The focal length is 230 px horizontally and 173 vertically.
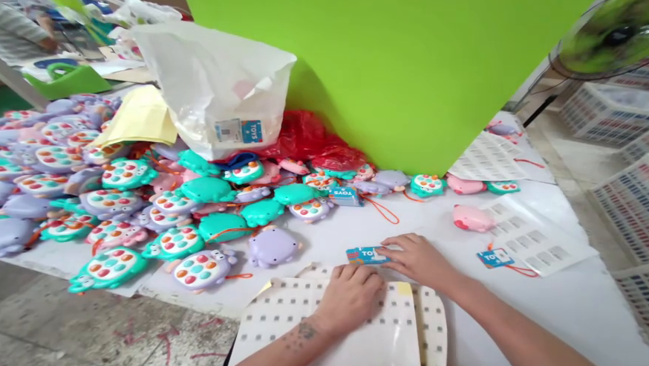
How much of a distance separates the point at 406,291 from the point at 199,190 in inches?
16.89

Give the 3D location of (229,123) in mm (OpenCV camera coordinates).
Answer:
(-175, -145, 453)

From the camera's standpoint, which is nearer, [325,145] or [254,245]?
[254,245]

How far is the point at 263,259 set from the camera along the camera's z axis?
0.397m

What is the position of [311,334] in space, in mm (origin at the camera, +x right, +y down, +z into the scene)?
(-17, 264, 288)

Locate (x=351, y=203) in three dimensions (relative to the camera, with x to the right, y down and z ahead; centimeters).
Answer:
(6.1, 6.1, 50.1)

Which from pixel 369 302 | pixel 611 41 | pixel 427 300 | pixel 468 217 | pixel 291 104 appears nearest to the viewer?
pixel 369 302

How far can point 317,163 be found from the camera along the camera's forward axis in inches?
21.53

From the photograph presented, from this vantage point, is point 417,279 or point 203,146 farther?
point 203,146

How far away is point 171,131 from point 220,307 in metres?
0.449

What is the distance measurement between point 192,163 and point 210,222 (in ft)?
0.528

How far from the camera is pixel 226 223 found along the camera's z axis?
450 millimetres

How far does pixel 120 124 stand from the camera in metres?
0.506

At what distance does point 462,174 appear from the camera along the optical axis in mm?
563

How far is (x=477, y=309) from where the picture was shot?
0.928 ft

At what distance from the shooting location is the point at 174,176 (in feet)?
1.651

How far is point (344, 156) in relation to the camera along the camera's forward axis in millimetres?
547

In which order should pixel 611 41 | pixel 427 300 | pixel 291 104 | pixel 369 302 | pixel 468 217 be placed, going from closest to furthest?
pixel 369 302 < pixel 427 300 < pixel 468 217 < pixel 291 104 < pixel 611 41

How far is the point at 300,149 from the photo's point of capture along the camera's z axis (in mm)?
548

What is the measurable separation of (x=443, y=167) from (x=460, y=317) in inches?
16.04

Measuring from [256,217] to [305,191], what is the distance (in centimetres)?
11.9

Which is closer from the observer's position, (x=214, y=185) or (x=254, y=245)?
(x=254, y=245)

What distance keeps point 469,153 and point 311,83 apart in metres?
0.490
